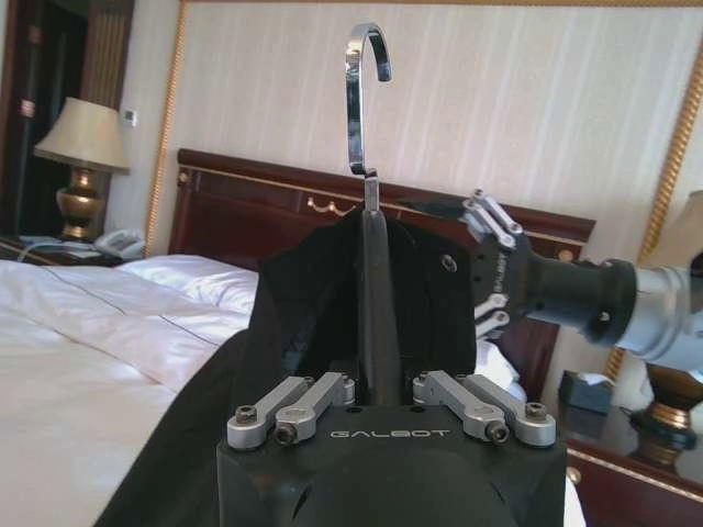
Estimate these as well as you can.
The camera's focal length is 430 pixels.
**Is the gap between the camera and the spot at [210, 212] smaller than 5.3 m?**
Yep.

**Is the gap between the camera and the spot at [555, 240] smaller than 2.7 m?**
Yep.

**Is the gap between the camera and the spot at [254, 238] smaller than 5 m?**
Yep.

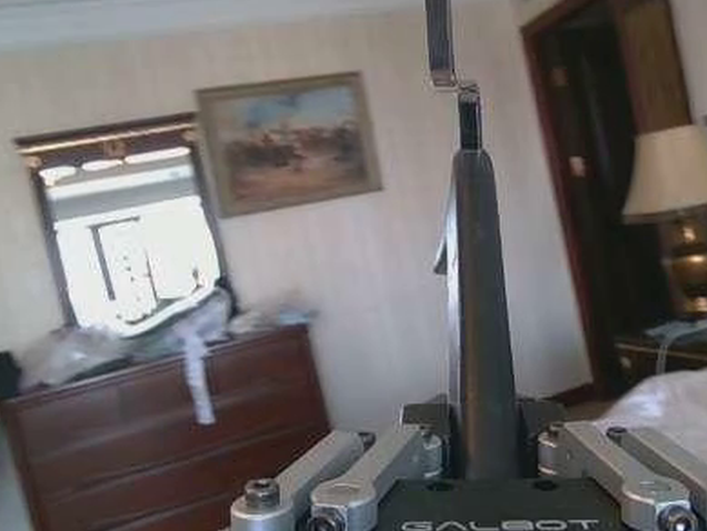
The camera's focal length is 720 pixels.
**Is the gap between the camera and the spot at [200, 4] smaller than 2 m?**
Nope.

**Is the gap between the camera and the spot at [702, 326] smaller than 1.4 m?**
Nope.

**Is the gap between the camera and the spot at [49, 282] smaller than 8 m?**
Yep.

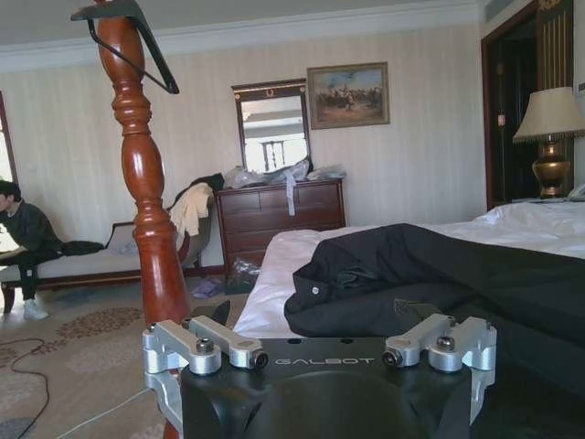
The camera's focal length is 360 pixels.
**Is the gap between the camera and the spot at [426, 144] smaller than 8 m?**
Yep.

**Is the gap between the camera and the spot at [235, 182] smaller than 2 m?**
Nope.

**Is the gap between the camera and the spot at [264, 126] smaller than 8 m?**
Yep.

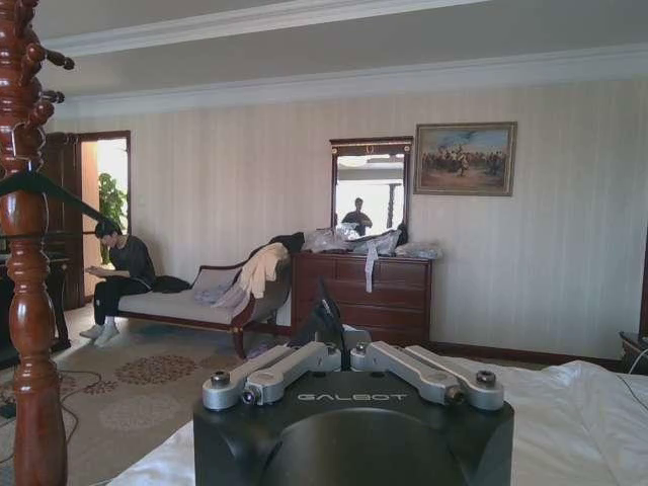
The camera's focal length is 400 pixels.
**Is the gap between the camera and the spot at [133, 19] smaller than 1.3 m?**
Nope.

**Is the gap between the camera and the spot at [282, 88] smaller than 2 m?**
Nope.

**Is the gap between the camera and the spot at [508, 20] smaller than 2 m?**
Nope.

